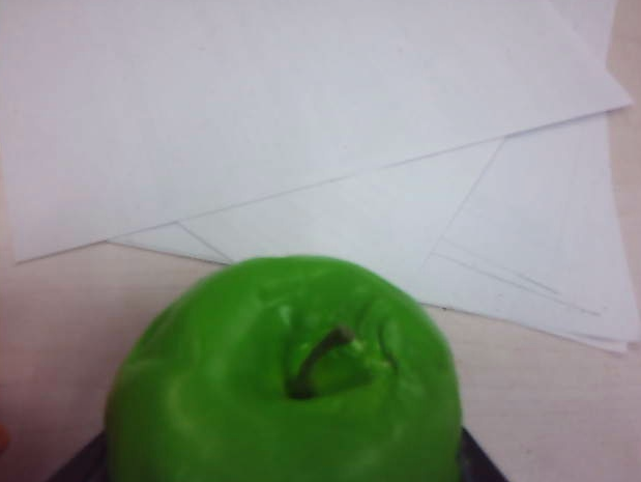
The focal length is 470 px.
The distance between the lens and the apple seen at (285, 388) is 95 mm.
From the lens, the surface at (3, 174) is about 177 mm away.
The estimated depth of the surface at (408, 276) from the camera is 182 mm.
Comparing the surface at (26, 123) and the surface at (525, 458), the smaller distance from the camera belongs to the surface at (525, 458).
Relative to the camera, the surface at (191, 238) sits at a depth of 176 mm.
